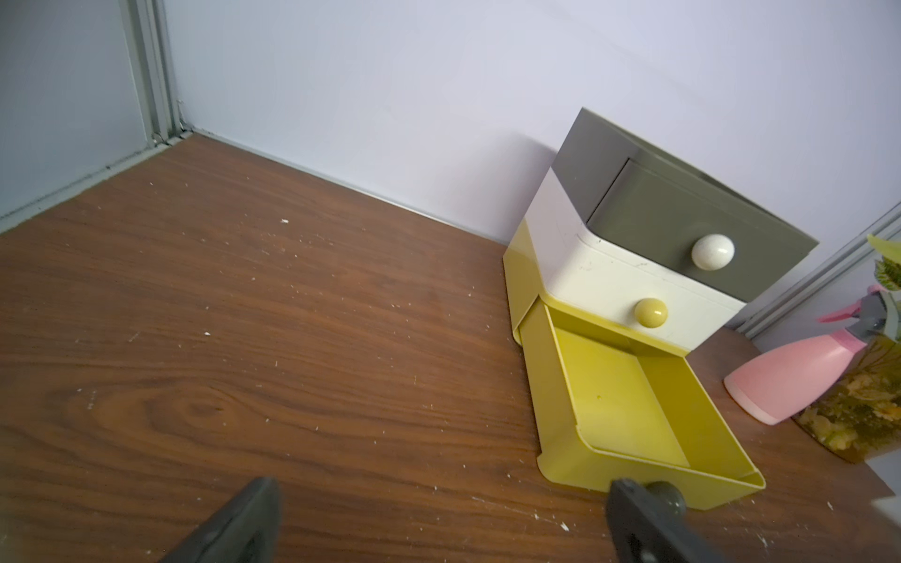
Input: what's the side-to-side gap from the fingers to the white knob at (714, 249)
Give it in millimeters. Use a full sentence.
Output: The TCP must translate sideways to align with the white knob at (714, 249), by 224 millimeters right.
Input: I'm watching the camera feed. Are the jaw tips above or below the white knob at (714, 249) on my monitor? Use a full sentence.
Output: The jaw tips appear below the white knob at (714, 249) in the shot.
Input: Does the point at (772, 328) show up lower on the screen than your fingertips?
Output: No.
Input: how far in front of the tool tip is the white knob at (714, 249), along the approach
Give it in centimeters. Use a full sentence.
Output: The approach depth from the fingertips to the white knob at (714, 249) is about 19.8 centimeters.
